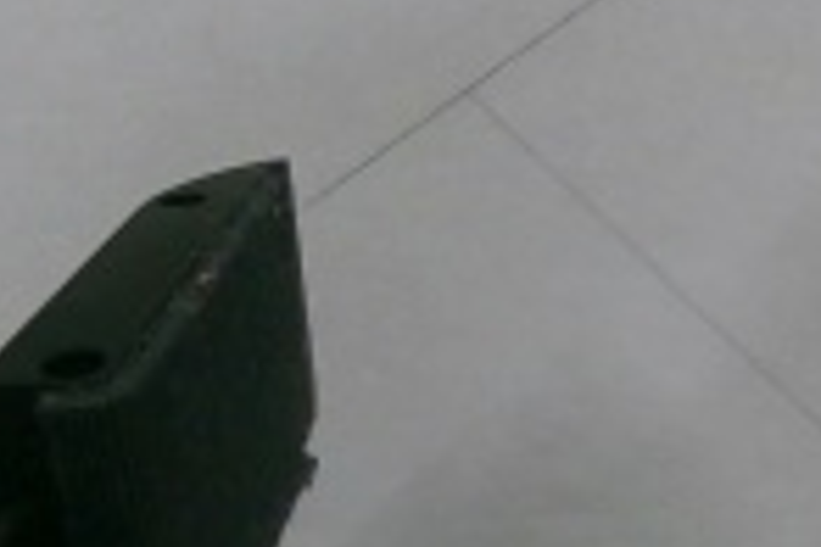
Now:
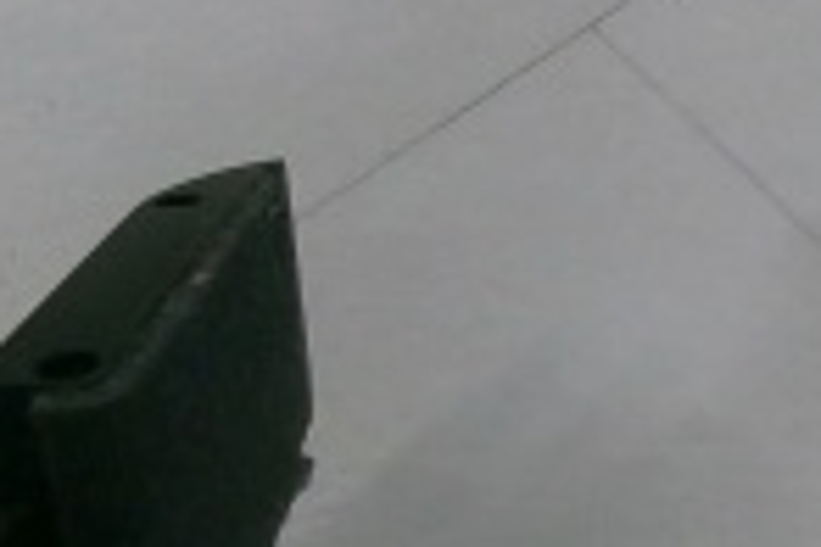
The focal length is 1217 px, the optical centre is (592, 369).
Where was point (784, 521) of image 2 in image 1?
out of view
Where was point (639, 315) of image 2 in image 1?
[511, 385]
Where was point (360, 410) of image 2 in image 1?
hidden
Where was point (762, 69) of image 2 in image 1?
[636, 130]
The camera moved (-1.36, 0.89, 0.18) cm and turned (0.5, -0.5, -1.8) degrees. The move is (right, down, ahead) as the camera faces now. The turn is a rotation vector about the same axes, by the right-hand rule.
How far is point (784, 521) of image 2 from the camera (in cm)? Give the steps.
Match in image 1: out of view, so can't triangulate
Estimated depth ≈ 12.8 cm
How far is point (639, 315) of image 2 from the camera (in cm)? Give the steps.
Match in image 1: (511, 385)
Lens distortion: small
Corrected for the turn = (511, 385) rotated by (-0.5, 0.5, 1.8) degrees = (521, 393)
Shift in x = 521 - 639 = -118 px
Pixels from centre = 521 - 592 = -71 px
Depth = (focal length * move right - pixels from centre * move ahead) / shift = (1217 * (-1.36) - (-71) * 0.18) / (-118) = (-1655.12 - (-12.78)) / (-118) = -1642.34 / (-118) = 13.9 cm
